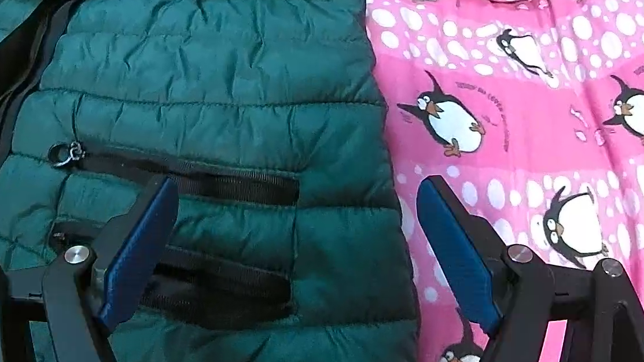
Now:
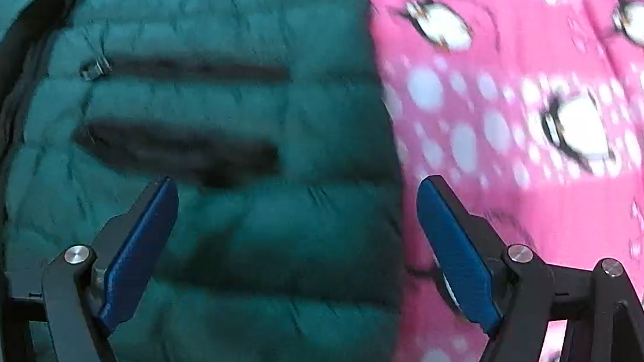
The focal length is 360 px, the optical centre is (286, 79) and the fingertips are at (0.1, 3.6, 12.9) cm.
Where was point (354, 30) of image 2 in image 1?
[365, 138]
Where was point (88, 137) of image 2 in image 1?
[63, 241]
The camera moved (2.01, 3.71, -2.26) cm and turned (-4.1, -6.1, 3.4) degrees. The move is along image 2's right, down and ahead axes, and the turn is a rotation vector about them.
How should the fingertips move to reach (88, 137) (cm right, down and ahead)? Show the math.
Same point in image 1: (63, 241)
Lens distortion: too large to triangulate
Estimated depth ≈ 15.7 cm
Right of the camera ≈ -9.8 cm
Down from the camera ≈ 2.9 cm
Offset = (right, down, depth) - fingertips = (-9.8, 2.9, 15.7) - (0.1, 3.6, 12.9) = (-9.9, -0.7, 2.8) cm
Is that point where the fingertips would close? no
